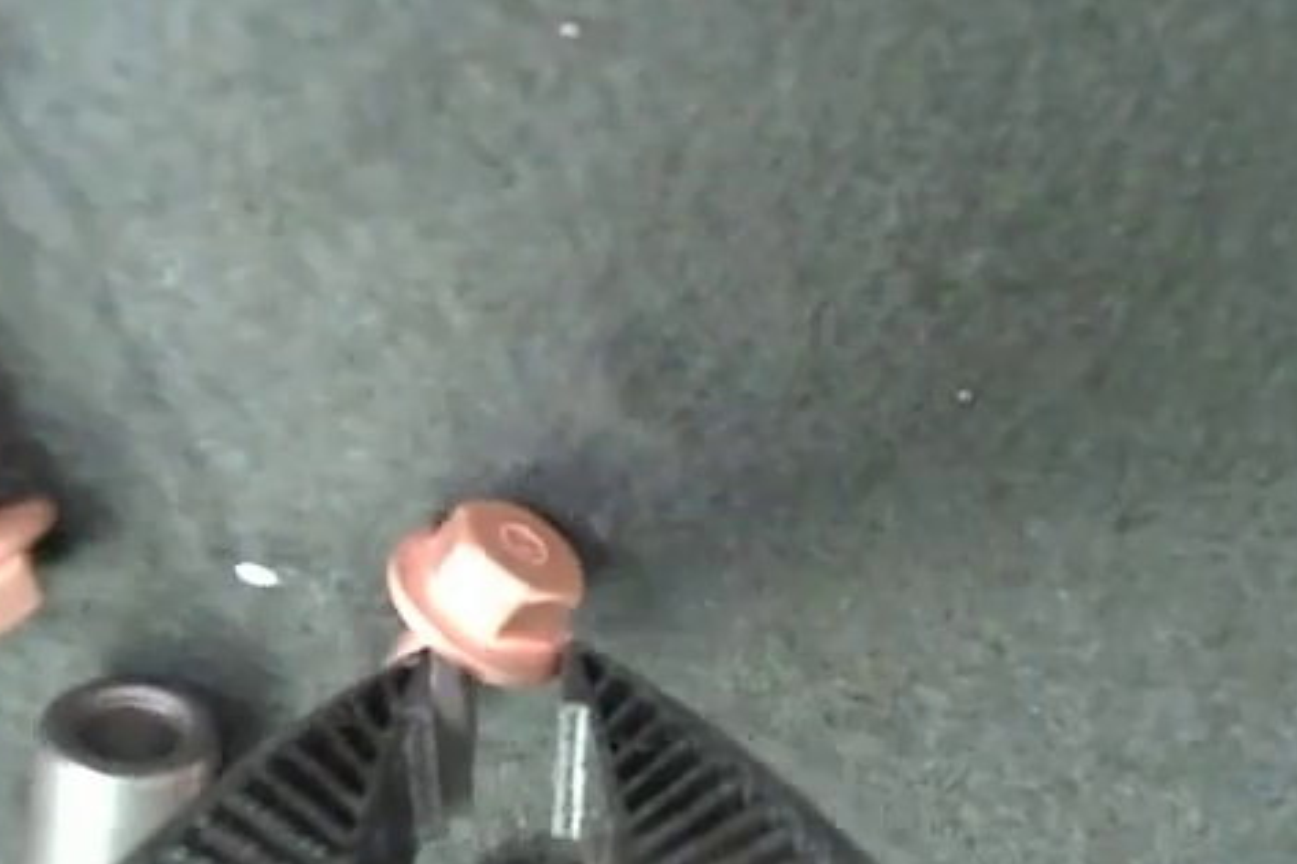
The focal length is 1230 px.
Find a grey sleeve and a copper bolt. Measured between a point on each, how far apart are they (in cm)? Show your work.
Grey sleeve: at (108, 772), depth ≈ 12.8 cm
Copper bolt: at (486, 588), depth ≈ 11.4 cm
Difference across the image ≈ 4.5 cm
Depth difference = 12.8 − 11.4 = 1.4 cm
Total distance = √(difference across the image² + depth difference²) = √(4.5² + 1.4²) = 4.7 cm
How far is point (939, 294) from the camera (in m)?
0.119
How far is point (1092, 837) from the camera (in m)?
0.149
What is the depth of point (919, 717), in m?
0.141
